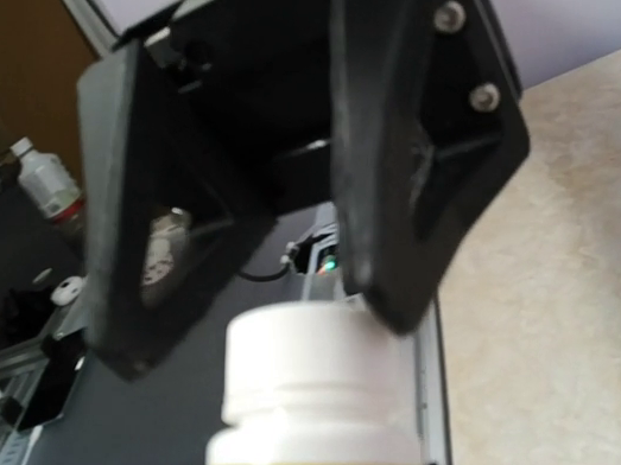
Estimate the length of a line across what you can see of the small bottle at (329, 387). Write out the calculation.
Real size ≈ 2.6 cm
Edges: (226, 387), (399, 387)
Size in pixels = 399 - 226 = 173 px
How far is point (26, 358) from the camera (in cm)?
71.5
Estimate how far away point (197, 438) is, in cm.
47.1
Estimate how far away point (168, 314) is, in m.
0.126
